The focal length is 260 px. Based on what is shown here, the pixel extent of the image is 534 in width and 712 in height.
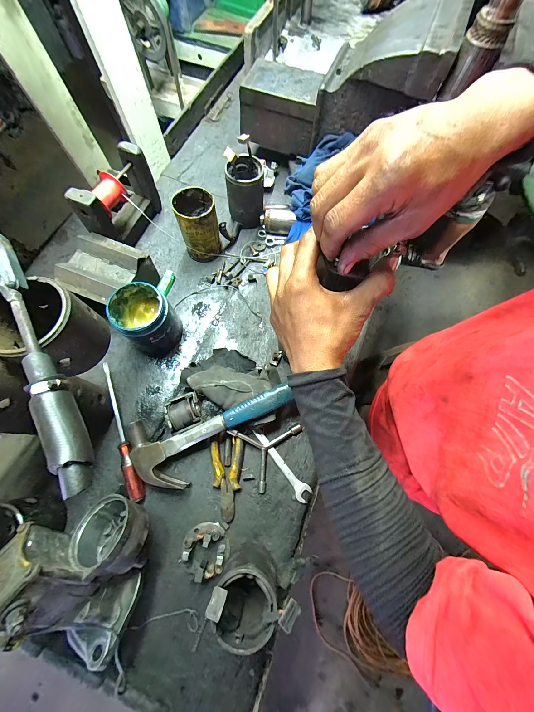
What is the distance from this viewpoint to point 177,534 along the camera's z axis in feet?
1.35

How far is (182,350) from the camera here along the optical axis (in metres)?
0.49

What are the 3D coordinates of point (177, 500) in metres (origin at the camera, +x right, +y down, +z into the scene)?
(-0.147, 0.238, 0.424)

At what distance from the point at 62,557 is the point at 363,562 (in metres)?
0.34

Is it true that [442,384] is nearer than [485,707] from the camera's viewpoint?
No

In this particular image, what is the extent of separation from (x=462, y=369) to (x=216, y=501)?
40.4cm

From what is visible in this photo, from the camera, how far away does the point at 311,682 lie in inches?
38.78

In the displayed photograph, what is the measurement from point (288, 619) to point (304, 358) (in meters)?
0.27

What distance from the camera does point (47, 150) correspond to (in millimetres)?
1883

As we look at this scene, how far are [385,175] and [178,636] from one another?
585mm

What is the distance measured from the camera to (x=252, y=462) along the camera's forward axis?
0.45 m

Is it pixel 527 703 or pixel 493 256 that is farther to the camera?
pixel 493 256

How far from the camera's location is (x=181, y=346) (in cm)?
49.4

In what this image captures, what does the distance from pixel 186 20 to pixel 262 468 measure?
1522 mm

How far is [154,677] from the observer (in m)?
0.35

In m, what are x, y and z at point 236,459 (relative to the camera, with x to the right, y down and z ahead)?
(-0.050, 0.173, 0.430)

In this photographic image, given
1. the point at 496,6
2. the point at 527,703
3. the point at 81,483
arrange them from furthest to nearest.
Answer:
the point at 496,6 > the point at 81,483 > the point at 527,703

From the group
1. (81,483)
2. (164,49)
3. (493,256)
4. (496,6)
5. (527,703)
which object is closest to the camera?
(527,703)

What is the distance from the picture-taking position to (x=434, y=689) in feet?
0.56

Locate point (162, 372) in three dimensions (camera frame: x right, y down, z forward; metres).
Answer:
(-0.194, 0.030, 0.477)

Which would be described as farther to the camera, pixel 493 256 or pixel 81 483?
pixel 493 256

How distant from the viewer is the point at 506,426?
0.25 m

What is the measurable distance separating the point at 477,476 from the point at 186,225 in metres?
0.54
